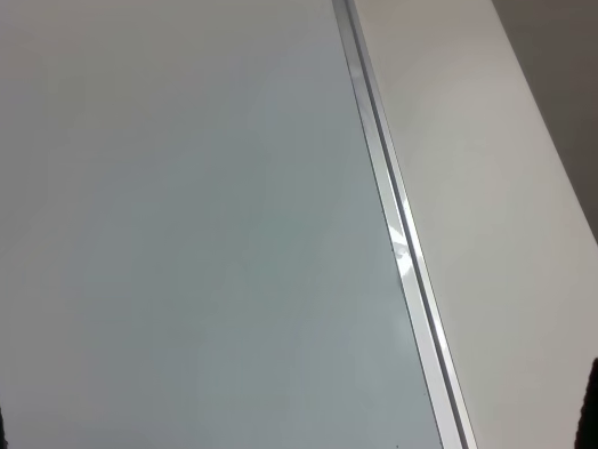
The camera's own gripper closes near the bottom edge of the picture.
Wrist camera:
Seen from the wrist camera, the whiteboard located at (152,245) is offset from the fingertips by 7.4 centimeters to the left.
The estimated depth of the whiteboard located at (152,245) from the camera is 44.1 centimeters.
